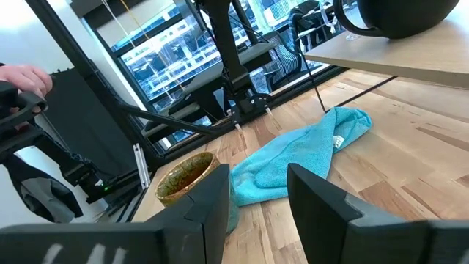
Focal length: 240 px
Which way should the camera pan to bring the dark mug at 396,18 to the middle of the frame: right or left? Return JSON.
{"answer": "right"}

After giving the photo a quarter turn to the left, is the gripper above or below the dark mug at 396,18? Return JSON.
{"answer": "below"}

